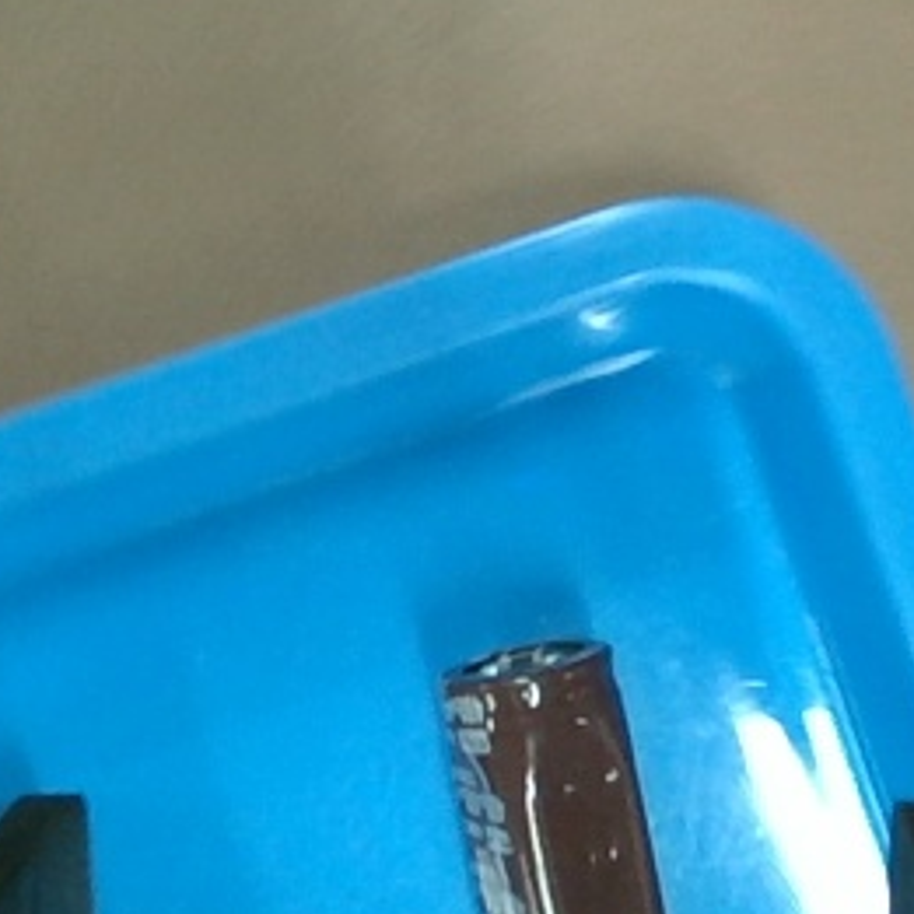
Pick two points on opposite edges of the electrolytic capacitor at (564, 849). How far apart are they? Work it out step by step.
Real span ≈ 2.9 cm
Edges: (475, 868), (650, 832)
Span in pixels = √((650 - 475)² + (868 - 832)²) = 179 px
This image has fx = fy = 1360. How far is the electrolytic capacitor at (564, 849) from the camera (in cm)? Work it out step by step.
Distance from the camera = focal length × real span / span in pixels = 1360 × 2.9 / 179 = 22.0 cm
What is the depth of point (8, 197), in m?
0.248
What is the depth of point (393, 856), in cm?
24.2
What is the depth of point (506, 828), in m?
0.217
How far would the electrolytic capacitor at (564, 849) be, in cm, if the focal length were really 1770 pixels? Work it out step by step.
Distance from the camera = focal length × real span / span in pixels = 1770 × 2.9 / 179 = 28.7 cm
